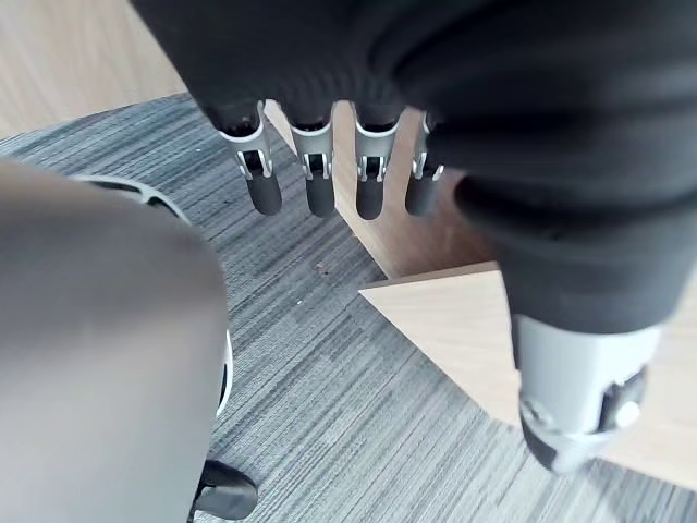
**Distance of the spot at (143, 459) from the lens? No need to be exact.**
The spot at (143, 459) sits about 13 cm away.

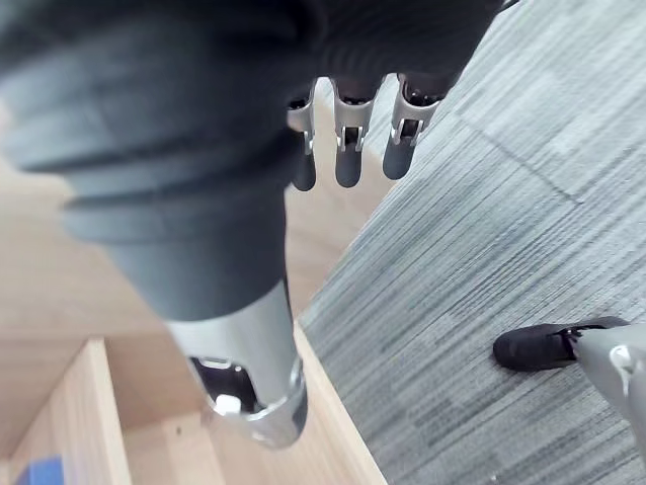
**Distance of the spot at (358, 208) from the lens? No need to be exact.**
The spot at (358, 208) sits about 64 cm away.

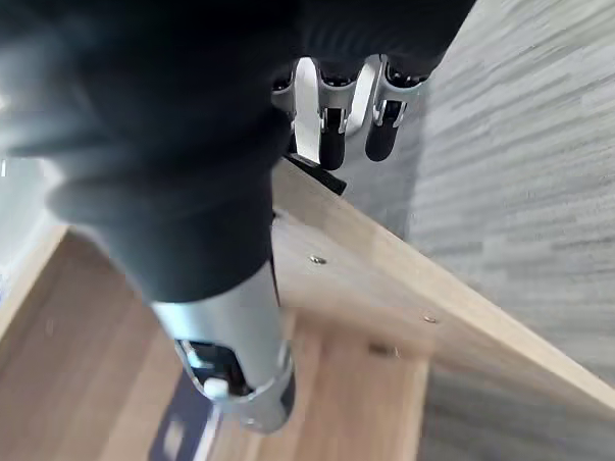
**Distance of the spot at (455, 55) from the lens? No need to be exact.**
The spot at (455, 55) sits about 129 cm away.

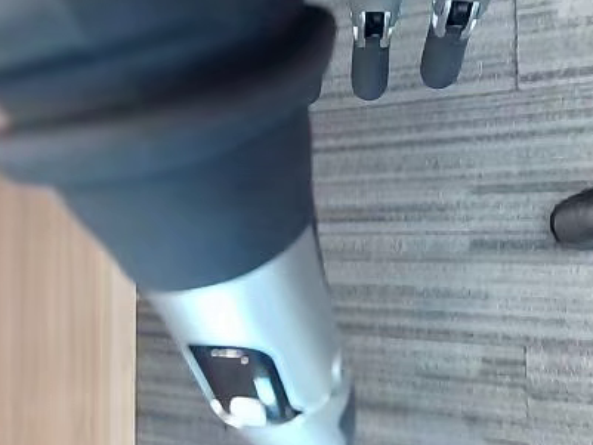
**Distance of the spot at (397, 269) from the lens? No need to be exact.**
The spot at (397, 269) sits about 59 cm away.

